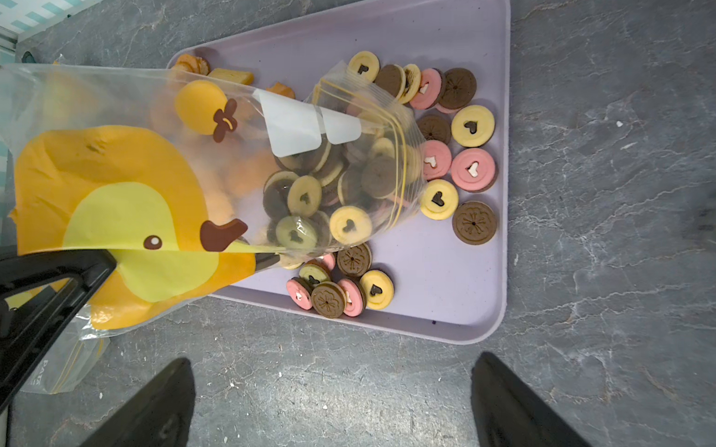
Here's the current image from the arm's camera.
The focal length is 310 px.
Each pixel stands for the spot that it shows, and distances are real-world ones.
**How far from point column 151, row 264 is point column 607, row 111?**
12.1 inches

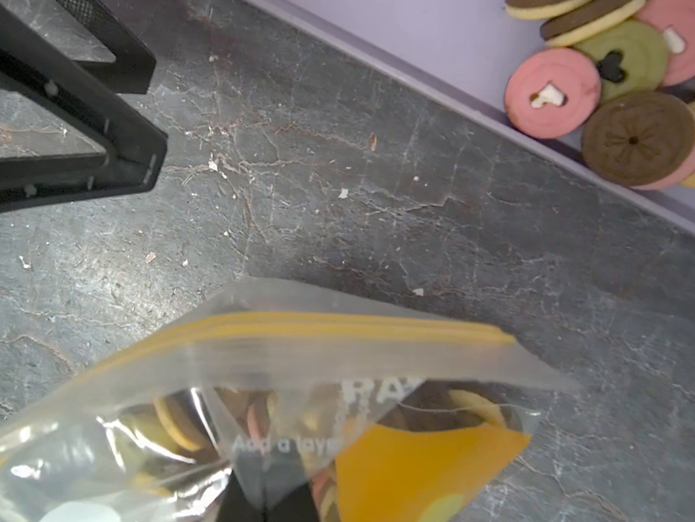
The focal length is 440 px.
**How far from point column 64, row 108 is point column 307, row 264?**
5.0 inches

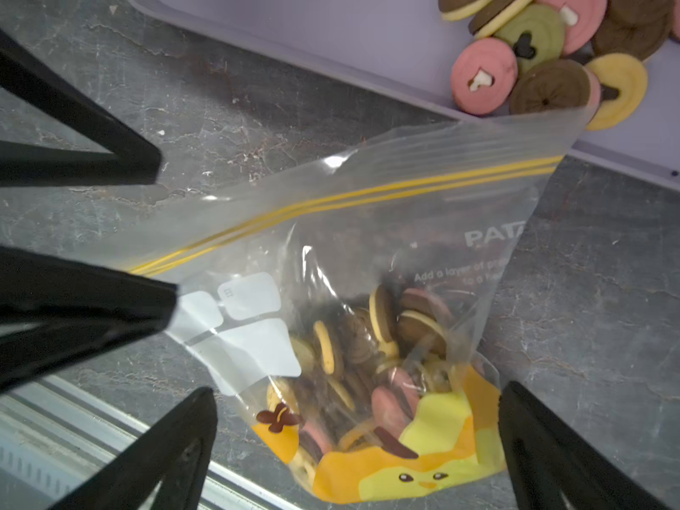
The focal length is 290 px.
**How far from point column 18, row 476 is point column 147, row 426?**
6.8 inches

